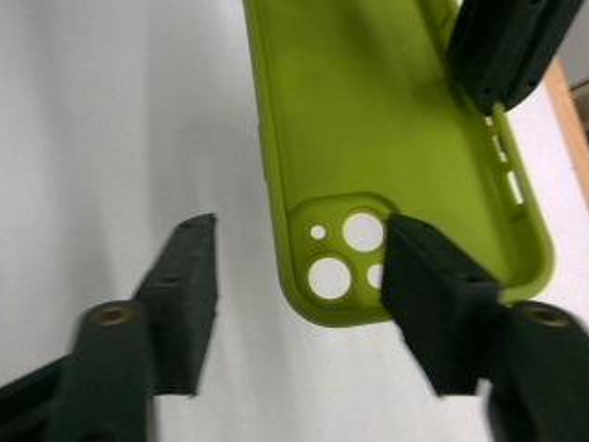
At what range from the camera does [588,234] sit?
0.364m

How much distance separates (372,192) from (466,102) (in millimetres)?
48

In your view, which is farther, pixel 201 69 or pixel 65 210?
pixel 201 69

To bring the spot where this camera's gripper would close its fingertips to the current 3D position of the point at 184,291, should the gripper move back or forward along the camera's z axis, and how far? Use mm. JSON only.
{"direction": "back", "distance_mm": 44}

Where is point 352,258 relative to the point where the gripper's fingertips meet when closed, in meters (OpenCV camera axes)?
(0.017, 0.005, 0.013)

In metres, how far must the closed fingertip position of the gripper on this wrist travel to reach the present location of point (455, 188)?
0.058

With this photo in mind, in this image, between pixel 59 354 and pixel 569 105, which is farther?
pixel 569 105

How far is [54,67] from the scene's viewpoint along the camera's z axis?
6.67 inches

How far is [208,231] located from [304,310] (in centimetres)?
3.8

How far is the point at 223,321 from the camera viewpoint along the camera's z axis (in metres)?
0.181

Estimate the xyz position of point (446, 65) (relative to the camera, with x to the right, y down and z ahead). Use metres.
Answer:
(0.055, -0.057, 0.149)

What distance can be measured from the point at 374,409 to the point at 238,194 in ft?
0.433

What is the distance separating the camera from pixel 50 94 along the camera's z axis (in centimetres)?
16.6

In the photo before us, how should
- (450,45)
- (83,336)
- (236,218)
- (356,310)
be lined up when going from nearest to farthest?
(83,336)
(356,310)
(450,45)
(236,218)

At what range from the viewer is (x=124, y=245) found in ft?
0.549

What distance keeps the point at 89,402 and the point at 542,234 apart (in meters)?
0.122

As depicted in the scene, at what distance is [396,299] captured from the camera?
9.1 centimetres

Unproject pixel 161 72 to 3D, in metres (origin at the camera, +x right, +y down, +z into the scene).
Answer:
(-0.067, -0.074, 0.195)

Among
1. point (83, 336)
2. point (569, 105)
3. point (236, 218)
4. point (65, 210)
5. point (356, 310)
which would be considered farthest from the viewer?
point (569, 105)

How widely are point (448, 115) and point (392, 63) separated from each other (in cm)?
2.8

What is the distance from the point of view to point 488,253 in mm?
127

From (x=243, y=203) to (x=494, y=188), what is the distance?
4.44 inches

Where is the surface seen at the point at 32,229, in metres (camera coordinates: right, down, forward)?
(-0.104, 0.003, 0.151)

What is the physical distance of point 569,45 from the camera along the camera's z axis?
128.3 centimetres

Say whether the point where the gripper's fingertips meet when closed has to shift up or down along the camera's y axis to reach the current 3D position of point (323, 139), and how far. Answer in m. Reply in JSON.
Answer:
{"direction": "up", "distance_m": 0.034}

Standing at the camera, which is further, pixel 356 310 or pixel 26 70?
pixel 26 70

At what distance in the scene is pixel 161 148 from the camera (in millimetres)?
186
